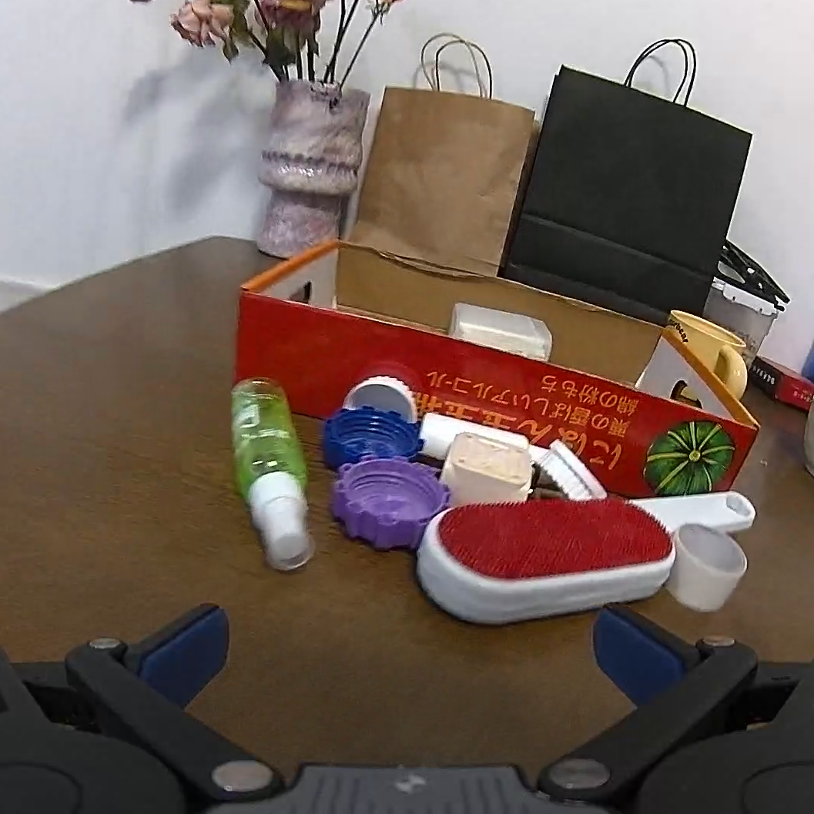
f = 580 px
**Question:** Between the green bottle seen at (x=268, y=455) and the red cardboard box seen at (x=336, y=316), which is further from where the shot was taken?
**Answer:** red cardboard box

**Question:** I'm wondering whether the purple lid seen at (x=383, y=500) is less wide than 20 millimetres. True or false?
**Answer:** false

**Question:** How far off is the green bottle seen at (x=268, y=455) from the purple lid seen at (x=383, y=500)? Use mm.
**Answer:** 56

